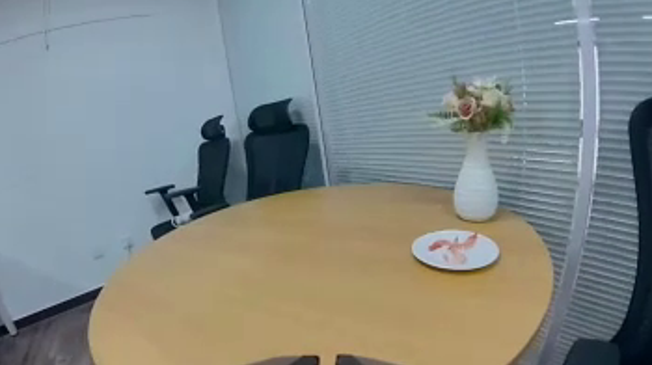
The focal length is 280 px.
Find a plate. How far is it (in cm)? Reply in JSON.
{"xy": [442, 248], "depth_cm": 49.8}
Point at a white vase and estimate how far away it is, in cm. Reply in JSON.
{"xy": [475, 194], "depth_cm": 57.5}
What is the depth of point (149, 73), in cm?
186.5
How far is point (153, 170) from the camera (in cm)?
204.3
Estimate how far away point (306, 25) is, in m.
1.181
